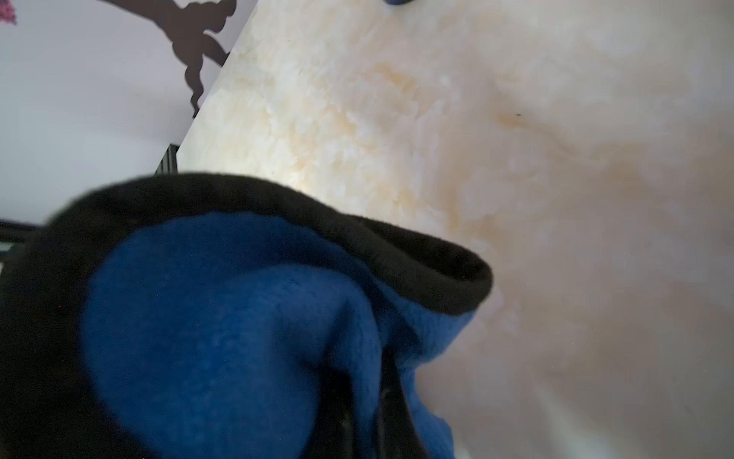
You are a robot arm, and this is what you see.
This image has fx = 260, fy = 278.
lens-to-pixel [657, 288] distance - 11.0 cm.
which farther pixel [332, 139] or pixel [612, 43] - Pixel [332, 139].
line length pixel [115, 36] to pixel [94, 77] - 7.6 cm.
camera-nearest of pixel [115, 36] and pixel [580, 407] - Pixel [580, 407].
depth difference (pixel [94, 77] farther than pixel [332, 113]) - 17.9 cm.
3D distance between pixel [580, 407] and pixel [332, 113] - 25.7 cm.
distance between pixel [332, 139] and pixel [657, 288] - 22.4 cm.
